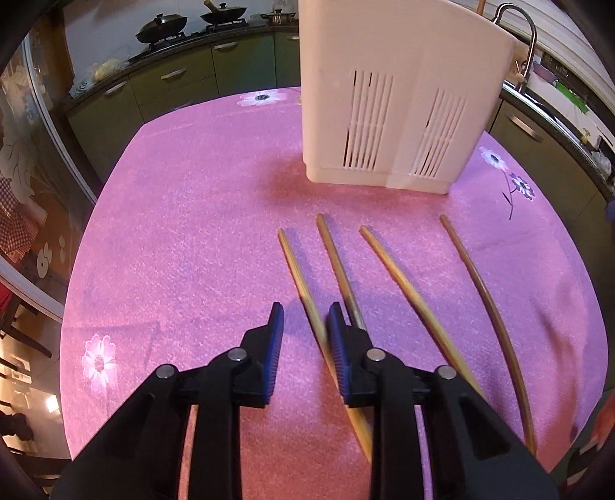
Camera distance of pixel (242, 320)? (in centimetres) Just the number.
12.7
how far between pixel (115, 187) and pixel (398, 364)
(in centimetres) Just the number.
29.9
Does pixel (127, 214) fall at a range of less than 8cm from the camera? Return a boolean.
False
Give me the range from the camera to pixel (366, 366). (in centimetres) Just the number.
7.2
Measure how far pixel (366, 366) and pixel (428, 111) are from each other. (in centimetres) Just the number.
15.0
